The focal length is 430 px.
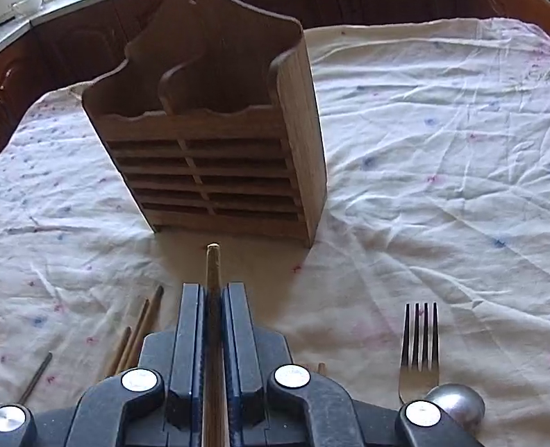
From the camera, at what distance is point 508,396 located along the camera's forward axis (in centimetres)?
19.9

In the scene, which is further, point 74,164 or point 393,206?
point 74,164

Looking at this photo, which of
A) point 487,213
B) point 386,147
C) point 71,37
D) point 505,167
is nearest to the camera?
point 487,213

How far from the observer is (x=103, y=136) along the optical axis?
28.6cm

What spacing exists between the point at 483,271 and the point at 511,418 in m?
0.102

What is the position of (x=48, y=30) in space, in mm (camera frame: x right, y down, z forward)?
(-783, -681, 1244)

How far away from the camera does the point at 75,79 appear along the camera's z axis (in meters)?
1.391

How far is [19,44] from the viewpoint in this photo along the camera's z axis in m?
1.191

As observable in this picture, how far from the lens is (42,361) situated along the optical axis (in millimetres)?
273

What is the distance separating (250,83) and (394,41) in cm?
29.2

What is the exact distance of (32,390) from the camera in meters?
0.256

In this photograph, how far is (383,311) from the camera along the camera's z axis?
0.850ft

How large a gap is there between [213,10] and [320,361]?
0.235 metres

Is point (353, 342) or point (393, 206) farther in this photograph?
point (393, 206)

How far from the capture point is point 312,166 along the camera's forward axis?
0.959 ft

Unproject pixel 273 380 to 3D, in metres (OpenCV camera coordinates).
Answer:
(0.001, 0.030, 0.080)

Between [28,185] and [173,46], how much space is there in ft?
0.977
